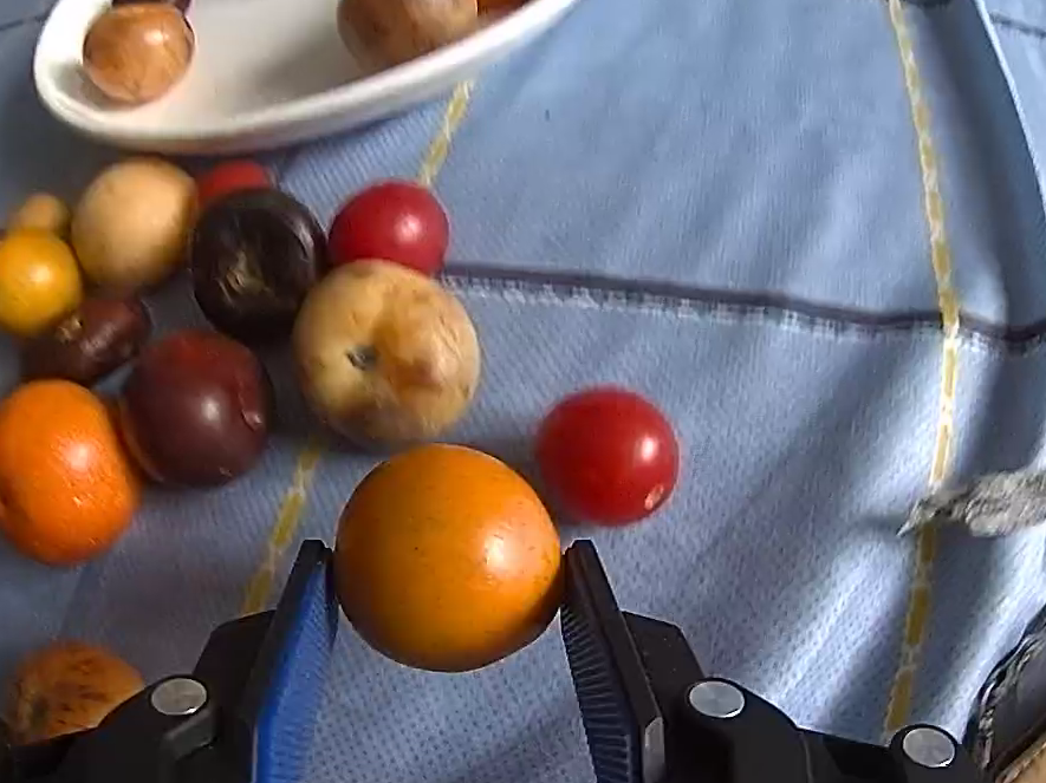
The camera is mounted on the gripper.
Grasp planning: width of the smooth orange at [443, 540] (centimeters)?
3.5
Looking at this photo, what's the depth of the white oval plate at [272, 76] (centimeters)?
24.8
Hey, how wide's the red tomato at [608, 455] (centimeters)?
2.9
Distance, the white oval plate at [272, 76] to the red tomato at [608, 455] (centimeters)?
19.2
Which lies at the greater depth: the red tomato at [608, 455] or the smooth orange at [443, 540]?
red tomato
